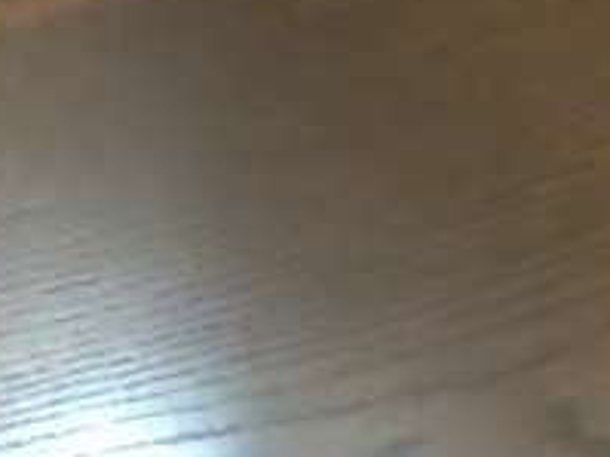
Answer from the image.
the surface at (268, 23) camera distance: 0.339 meters
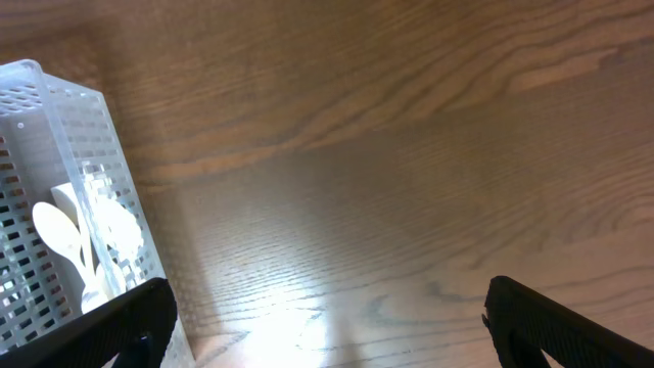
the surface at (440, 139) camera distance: 0.351 meters
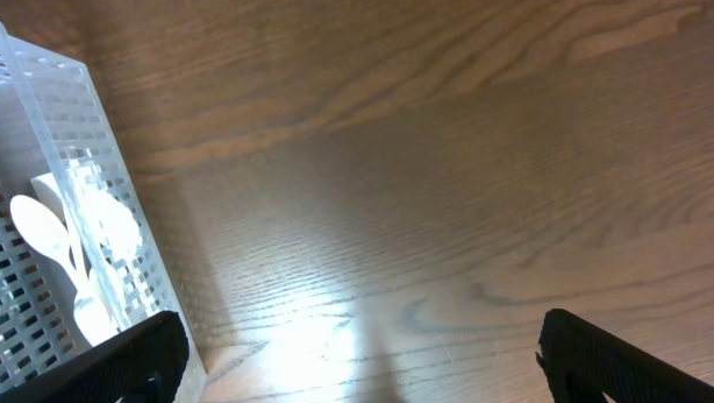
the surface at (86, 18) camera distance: 0.313 meters
